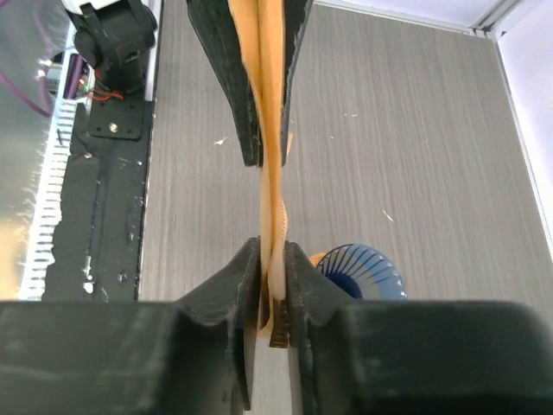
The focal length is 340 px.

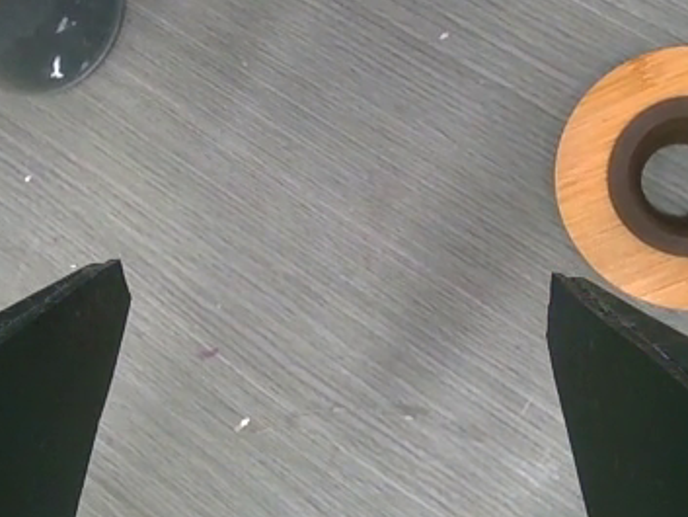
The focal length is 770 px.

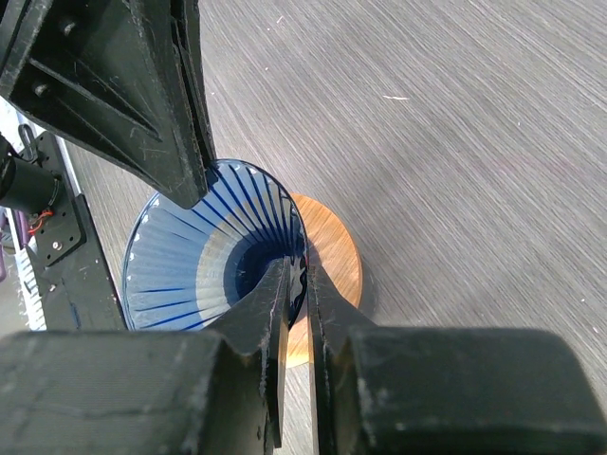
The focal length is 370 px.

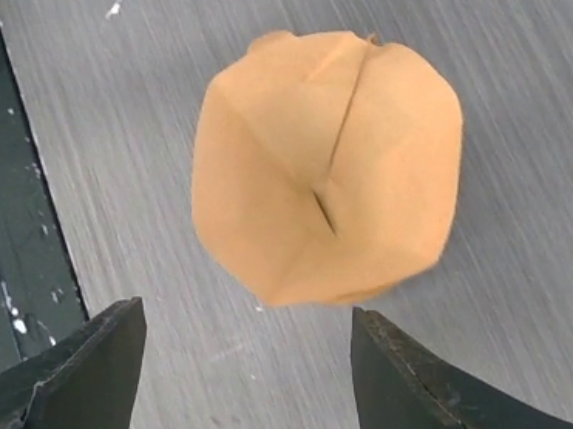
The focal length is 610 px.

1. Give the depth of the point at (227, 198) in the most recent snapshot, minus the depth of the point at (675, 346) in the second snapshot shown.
14.1 centimeters
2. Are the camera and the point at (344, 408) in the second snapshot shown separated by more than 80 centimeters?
no
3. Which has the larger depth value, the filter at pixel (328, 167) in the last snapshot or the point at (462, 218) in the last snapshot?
the point at (462, 218) in the last snapshot
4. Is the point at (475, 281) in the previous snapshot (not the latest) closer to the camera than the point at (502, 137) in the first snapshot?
yes
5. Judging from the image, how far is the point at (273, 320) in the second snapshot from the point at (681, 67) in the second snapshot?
~19.8 centimeters
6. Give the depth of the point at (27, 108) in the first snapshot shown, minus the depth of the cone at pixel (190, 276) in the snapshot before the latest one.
25.9 centimeters
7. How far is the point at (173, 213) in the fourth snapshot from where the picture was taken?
~45.9 centimeters
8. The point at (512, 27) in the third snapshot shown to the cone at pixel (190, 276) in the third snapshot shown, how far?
~36.2 centimeters
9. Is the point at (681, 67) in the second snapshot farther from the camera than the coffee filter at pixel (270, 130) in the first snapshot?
yes
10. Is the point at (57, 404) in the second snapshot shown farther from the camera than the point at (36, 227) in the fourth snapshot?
no
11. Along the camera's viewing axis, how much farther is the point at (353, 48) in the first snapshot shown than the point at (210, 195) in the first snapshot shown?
~15.3 centimeters
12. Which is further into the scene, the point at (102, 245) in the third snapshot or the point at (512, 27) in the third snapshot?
the point at (102, 245) in the third snapshot
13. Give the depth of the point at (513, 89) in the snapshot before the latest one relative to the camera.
~32.9 centimeters
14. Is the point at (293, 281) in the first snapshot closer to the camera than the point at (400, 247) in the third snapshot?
yes
